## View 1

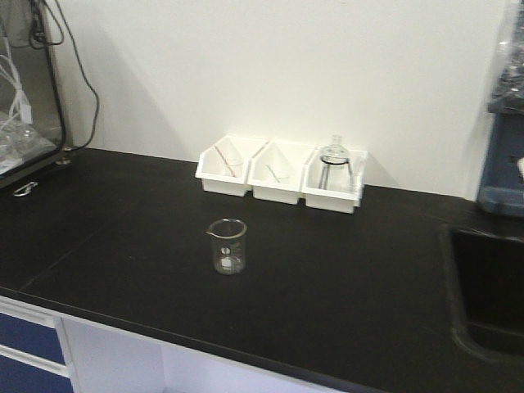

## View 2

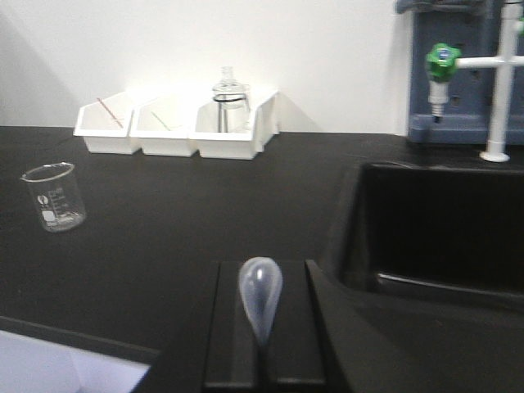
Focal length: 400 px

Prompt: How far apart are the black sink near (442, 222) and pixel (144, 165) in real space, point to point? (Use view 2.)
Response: From the black sink near (442, 222) to pixel (144, 165) it is 0.66 metres.

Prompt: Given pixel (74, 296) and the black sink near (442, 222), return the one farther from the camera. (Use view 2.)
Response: Comparing pixel (74, 296) with the black sink near (442, 222), the object at greater depth is the black sink near (442, 222).

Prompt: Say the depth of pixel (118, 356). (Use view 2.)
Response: The scene depth at pixel (118, 356) is 0.45 metres.

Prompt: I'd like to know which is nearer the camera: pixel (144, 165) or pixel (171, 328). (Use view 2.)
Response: Pixel (144, 165) and pixel (171, 328) differ in depth, and the closer of them is pixel (171, 328).

